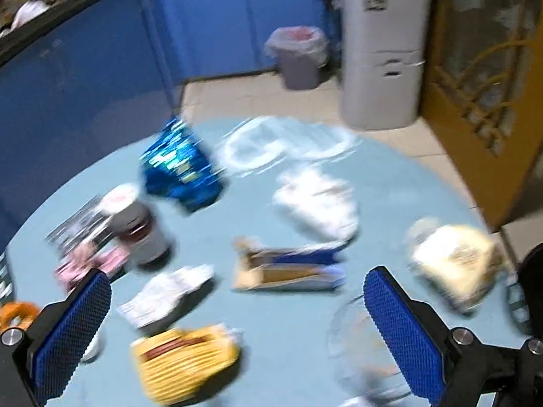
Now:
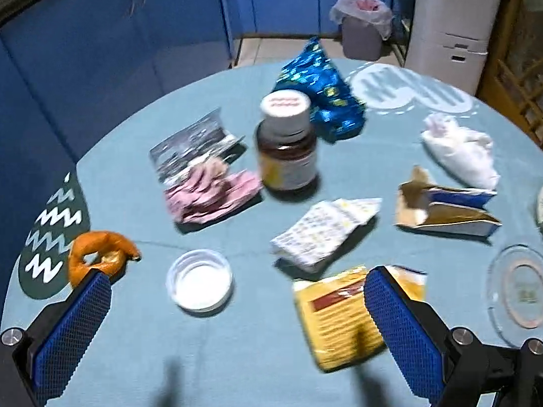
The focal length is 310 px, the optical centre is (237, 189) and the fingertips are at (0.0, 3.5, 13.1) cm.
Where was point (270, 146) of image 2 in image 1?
[119, 232]
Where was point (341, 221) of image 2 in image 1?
[174, 289]
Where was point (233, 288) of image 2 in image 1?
[103, 344]
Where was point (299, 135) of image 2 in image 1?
[134, 222]
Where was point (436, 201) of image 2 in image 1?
[270, 262]
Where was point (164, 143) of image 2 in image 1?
[60, 227]
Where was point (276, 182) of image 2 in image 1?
[131, 258]
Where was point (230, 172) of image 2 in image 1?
[103, 251]
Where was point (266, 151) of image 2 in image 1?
[119, 235]
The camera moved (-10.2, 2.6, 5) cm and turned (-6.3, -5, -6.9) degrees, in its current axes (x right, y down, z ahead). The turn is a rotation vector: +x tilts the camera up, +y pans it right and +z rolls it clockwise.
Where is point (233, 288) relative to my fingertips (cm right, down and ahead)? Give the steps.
Same point in image 1: (103, 344)
Lens distortion: too large to triangulate
Depth ≈ 19.0 cm
Right of the camera ≈ -0.2 cm
Down from the camera ≈ 6.3 cm
Offset = (right, down, depth) − fingertips = (-0.2, 6.3, 19.0) − (0.0, 3.5, 13.1) = (-0.2, 2.8, 5.9) cm
Between the fingers? no
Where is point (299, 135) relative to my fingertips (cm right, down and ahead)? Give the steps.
Same point in image 1: (134, 222)
Lens distortion: small
Without the rotation = (134, 222) rotated by (6.3, 5, 6.9) degrees = (162, 177)
Parallax in x = 162 − 299 = -137 px
Pixels from centre = 162 − 237 = -75 px
Depth = (focal length × move right − pixels from centre × move ahead) ÷ parallax = (310 × (-10.2) − (-75) × 5) ÷ (-137) = (-3162 − (-375)) ÷ (-137) = -2787 ÷ (-137) = 20.3 cm
Right of the camera ≈ 4.2 cm
Down from the camera ≈ -3.6 cm
Offset = (right, down, depth) − fingertips = (4.2, -3.6, 20.3) − (0.0, 3.5, 13.1) = (4.2, -7.1, 7.2) cm
Between the fingers? no
